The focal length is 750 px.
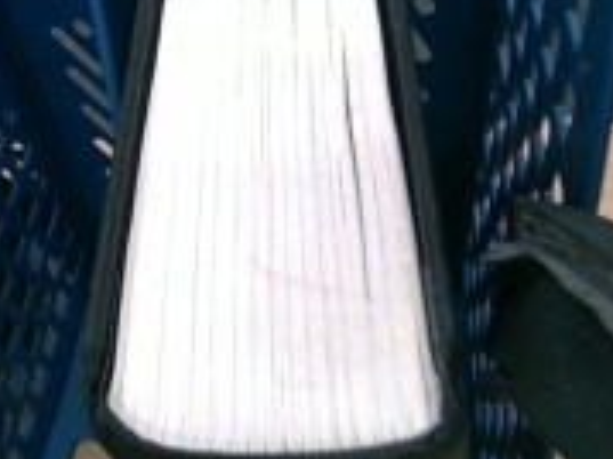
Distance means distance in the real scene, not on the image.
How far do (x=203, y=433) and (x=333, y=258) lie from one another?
2.2 centimetres

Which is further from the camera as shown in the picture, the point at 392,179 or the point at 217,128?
the point at 217,128

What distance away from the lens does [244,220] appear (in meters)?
0.08

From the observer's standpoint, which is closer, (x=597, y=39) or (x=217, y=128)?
(x=217, y=128)

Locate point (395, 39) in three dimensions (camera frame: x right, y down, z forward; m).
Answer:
(0.013, -0.028, 0.114)

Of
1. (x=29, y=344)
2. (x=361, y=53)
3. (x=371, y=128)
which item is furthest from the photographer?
(x=29, y=344)

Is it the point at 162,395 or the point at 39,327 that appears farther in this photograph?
the point at 39,327

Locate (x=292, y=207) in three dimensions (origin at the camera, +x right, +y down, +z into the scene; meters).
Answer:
(-0.002, -0.002, 0.081)

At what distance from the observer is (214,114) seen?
10.8 centimetres

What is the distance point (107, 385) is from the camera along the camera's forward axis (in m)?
0.07

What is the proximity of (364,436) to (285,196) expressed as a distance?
0.03m

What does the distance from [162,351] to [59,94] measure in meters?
0.23

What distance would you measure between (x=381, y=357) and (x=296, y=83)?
5.1cm

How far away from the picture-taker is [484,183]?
258 mm

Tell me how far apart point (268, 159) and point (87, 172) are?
0.747 feet

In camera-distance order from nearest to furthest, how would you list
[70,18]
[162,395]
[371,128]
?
1. [162,395]
2. [371,128]
3. [70,18]

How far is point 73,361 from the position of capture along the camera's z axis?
317 millimetres

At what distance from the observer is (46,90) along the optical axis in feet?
0.89

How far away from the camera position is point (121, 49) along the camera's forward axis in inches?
5.12

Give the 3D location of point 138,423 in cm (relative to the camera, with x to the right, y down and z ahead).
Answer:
(-1.5, 1.7, 6.6)

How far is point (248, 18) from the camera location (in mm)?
121

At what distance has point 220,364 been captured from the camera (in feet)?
0.23

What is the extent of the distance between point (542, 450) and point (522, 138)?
72 millimetres
